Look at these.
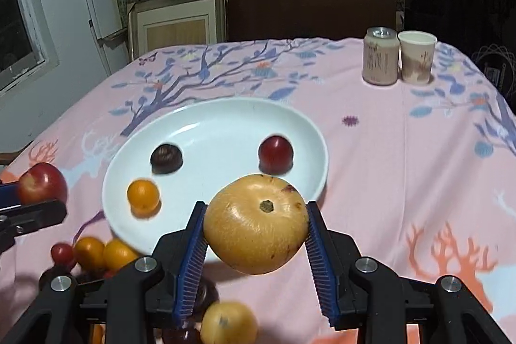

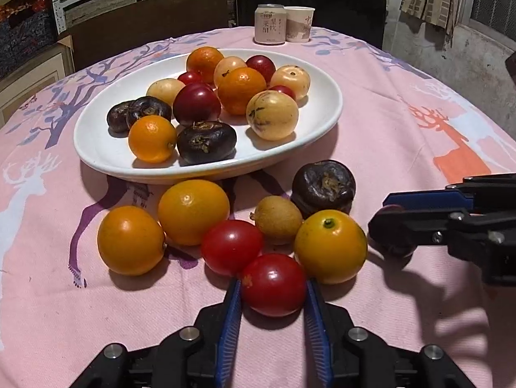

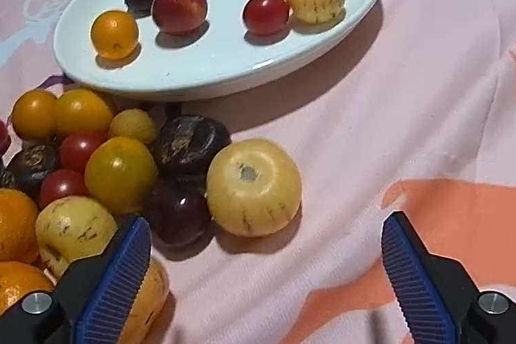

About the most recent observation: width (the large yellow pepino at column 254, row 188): 40 millimetres
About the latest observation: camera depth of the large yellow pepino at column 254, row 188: 168 millimetres
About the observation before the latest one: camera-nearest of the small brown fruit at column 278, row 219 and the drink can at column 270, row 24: the small brown fruit
